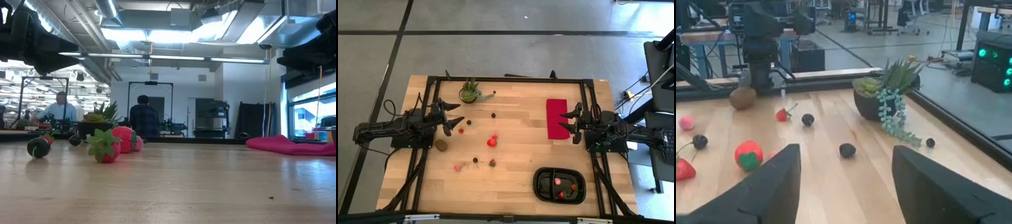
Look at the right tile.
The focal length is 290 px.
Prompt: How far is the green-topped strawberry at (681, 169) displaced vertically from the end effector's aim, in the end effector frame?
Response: Shift 15.8 centimetres down to line up.

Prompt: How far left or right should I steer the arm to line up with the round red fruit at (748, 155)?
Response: For the round red fruit at (748, 155): 10.8 centimetres left.

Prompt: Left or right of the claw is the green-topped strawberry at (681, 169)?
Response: From what I can see, left.

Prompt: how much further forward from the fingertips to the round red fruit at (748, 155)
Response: Still 27.3 centimetres.

